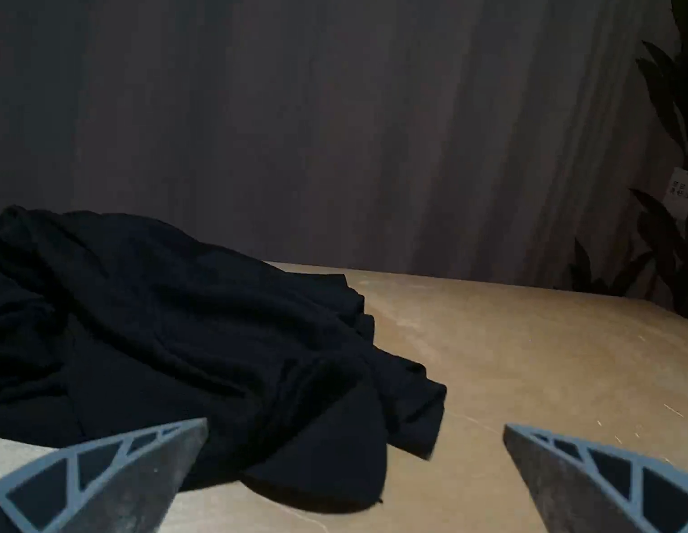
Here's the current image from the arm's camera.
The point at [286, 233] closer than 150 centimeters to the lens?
yes
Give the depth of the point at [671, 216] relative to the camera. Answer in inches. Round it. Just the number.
43
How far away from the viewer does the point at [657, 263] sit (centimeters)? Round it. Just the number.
111
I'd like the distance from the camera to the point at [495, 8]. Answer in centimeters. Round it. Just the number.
105
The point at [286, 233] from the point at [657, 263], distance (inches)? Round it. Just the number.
39
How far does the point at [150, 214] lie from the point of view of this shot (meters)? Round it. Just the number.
0.95
